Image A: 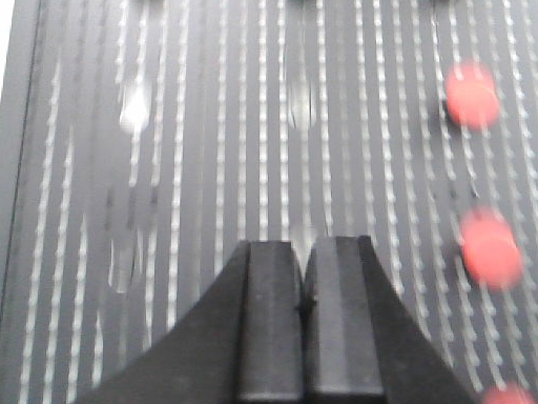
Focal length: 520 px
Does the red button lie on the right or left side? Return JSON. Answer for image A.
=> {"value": "right"}
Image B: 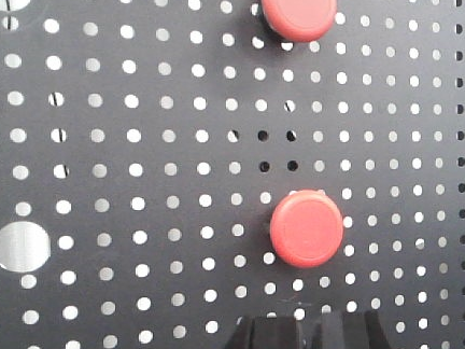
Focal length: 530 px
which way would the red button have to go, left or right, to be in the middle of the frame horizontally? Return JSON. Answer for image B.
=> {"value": "left"}
